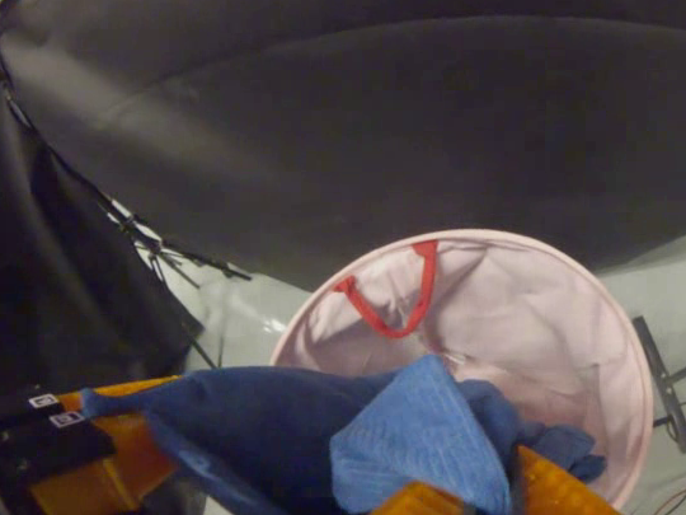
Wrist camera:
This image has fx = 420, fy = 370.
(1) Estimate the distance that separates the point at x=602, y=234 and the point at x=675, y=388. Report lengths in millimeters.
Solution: 399mm.
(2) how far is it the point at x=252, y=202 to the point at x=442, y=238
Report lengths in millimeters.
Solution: 374mm.
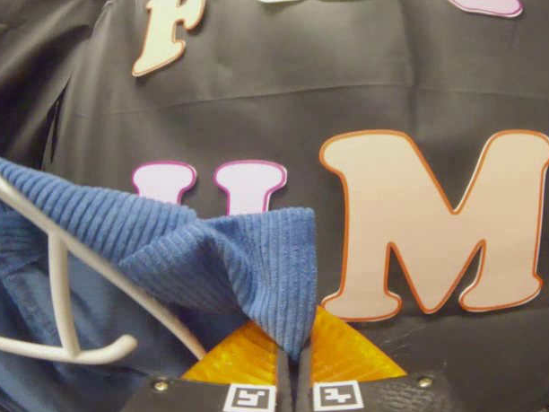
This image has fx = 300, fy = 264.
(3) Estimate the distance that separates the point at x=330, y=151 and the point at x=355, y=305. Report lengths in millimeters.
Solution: 250mm.
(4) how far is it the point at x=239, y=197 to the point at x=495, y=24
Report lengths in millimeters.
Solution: 604mm.
